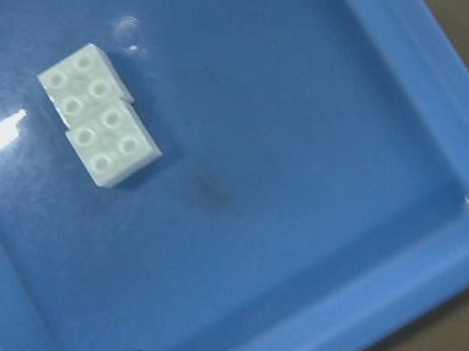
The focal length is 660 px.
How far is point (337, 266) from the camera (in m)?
0.32
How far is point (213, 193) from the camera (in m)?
0.33
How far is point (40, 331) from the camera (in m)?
0.32
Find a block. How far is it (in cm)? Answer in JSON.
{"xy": [112, 142], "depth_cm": 31.0}
